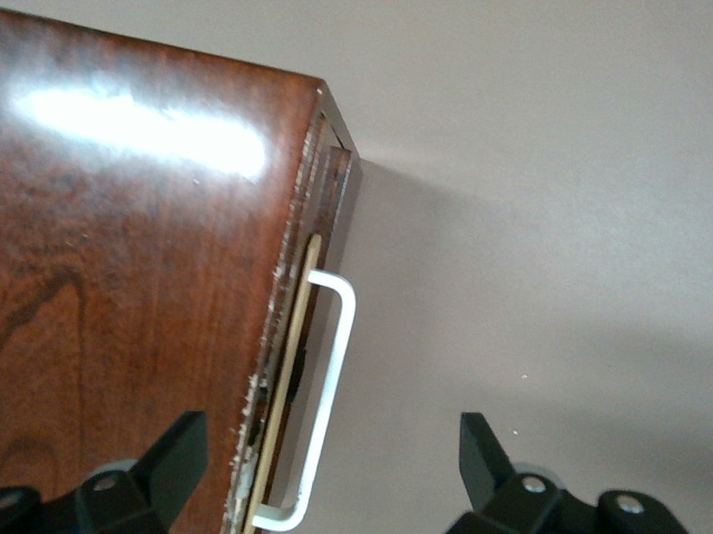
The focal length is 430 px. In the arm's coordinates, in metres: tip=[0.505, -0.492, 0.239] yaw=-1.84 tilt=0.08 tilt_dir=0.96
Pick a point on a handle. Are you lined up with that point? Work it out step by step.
Handle: pixel (331, 367)
Spot straight below the gripper: (369, 321)
Error right in the picture ~ -0.013 m
Error up in the picture ~ -0.001 m
Picture right, in the arm's axes = (cos(yaw), sin(yaw)) = (cos(-1.84), sin(-1.84)) = (-0.266, -0.964)
Picture up, in the arm's axes = (-sin(yaw), cos(yaw)) = (0.964, -0.266)
Move = error right * picture right + error up * picture up = -0.013 * (-0.266, -0.964) + (-0.001) * (0.964, -0.266) = (0.002, 0.013) m
Target = tip + move = (0.505, -0.492) + (0.002, 0.013) = (0.507, -0.479) m
Length of the move = sqrt(0.002**2 + 0.013**2) = 0.013 m
Lined up (within 0.02 m)? 0.013 < 0.02, so yes
